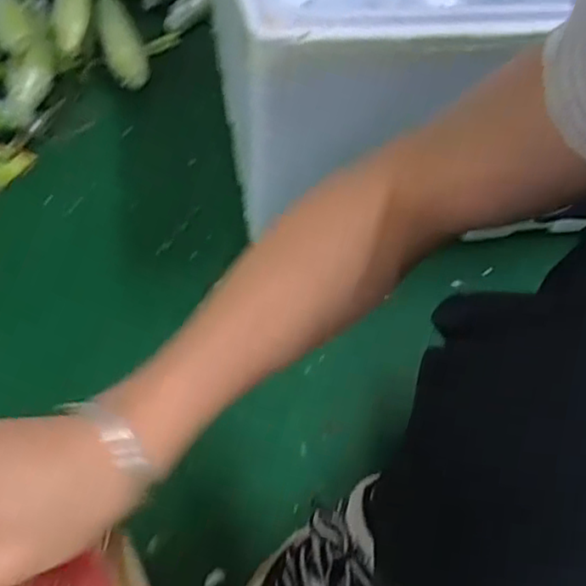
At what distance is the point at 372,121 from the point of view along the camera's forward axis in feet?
1.92

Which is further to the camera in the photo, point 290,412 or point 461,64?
point 290,412

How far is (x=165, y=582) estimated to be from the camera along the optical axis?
1.892ft

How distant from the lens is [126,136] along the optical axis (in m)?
0.86

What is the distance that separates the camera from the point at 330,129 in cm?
59.0

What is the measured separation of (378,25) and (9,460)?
44.8 cm

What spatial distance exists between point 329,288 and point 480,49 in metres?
0.36

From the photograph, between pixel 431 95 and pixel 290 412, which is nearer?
pixel 431 95

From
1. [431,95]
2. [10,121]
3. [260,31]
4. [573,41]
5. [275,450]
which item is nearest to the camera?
[573,41]

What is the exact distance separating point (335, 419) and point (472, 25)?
1.297 feet

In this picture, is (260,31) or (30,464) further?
(260,31)

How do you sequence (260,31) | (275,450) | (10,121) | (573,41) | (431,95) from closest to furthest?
(573,41) < (260,31) < (431,95) < (275,450) < (10,121)

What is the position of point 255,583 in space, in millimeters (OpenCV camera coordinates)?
(-32, 244, 529)

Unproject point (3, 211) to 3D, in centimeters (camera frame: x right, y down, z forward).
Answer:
(-35.7, -10.0, 78.9)

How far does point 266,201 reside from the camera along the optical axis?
26.58 inches

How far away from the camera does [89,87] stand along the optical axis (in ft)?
2.97

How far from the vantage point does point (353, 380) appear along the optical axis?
26.11 inches

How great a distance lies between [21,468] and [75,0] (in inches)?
34.32

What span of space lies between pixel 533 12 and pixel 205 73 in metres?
0.45

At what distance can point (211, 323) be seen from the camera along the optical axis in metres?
0.32

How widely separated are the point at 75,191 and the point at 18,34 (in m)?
0.22

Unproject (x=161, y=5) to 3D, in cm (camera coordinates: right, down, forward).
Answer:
(-19.5, -42.7, 95.5)

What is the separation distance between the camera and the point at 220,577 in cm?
56.1
